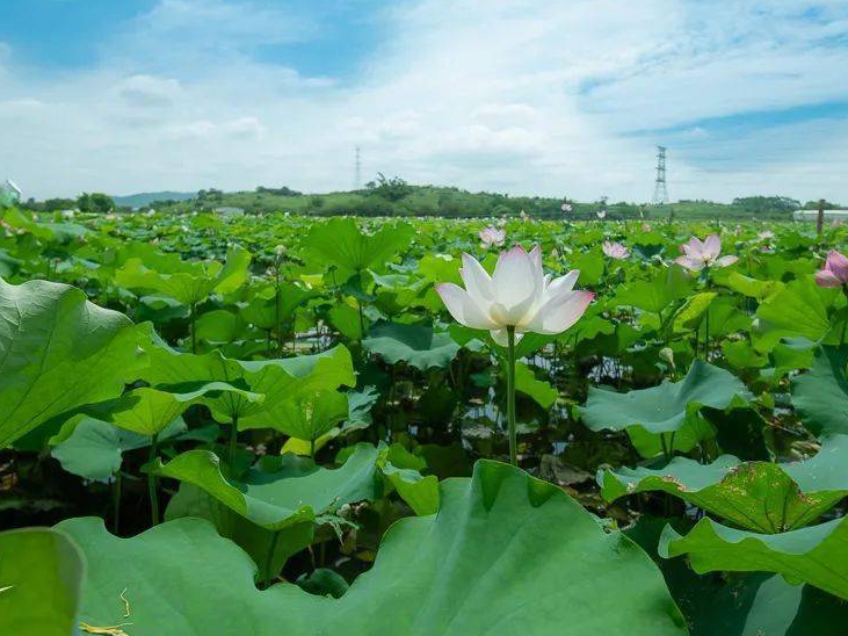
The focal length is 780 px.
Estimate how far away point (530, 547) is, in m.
0.744
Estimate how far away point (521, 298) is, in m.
1.116
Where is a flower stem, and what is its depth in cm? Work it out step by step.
Pixel: (512, 395)
Opposite edges: (512, 327), (512, 464)
Span in the image = 464 - 327 = 137 px
Actual span ≈ 19.5 cm
Depth = focal length · actual span / span in the image = 780 · 19.5 / 137 = 111.0 cm
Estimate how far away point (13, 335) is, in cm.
78.4
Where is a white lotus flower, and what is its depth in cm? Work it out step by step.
Pixel: (515, 296)
Opposite edges: (437, 291), (593, 300)
Span in the image = √((593 - 437)² + (300 - 291)²) = 156 px
Actual span ≈ 22.4 cm
Depth = focal length · actual span / span in the image = 780 · 22.4 / 156 = 112.0 cm
